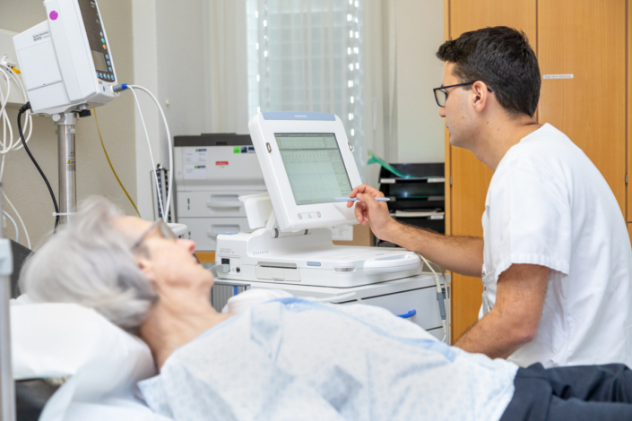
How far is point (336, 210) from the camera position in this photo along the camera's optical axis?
1611 millimetres

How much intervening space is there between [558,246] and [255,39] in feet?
8.34

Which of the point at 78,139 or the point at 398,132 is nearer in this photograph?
the point at 78,139

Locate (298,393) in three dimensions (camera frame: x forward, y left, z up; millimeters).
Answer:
(798, 26, -264)

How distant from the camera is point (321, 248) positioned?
167 centimetres

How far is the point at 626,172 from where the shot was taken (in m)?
2.36

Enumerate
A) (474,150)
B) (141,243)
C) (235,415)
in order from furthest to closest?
(474,150), (141,243), (235,415)

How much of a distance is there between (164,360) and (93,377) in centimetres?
16

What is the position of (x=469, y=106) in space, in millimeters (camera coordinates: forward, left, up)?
(1434, -397, 271)

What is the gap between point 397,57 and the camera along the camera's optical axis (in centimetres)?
314

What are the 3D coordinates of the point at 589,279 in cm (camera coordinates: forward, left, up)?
(118, -58, -15)

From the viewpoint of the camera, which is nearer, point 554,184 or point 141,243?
point 141,243

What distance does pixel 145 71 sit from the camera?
103 inches

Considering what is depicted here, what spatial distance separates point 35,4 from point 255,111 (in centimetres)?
147

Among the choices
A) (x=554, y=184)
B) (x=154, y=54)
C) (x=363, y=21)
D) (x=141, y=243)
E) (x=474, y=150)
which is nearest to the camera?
(x=141, y=243)

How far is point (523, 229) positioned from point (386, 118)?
7.08 feet

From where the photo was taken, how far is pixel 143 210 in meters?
2.70

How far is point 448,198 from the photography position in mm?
2398

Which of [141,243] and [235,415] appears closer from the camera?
[235,415]

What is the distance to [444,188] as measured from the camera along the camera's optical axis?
267 centimetres

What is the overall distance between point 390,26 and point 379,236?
1.89m

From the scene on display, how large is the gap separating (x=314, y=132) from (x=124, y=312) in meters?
0.94

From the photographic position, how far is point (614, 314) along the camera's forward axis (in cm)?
119
